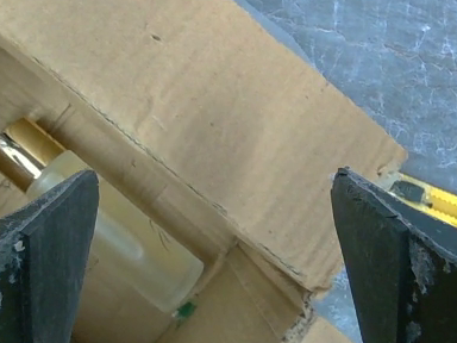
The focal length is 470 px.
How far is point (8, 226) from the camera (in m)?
0.099
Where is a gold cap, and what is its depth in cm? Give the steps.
Position in the image: (23, 149)
Edges: (2, 173), (43, 130)
Apparent size = √((43 - 2)² + (173 - 130)²) = 59 px
True size ≈ 3.9 cm
Depth = focal length × true size / apparent size = 470 × 3.9 / 59 = 31.1 cm
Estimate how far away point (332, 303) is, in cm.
36.9
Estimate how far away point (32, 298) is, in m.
0.098
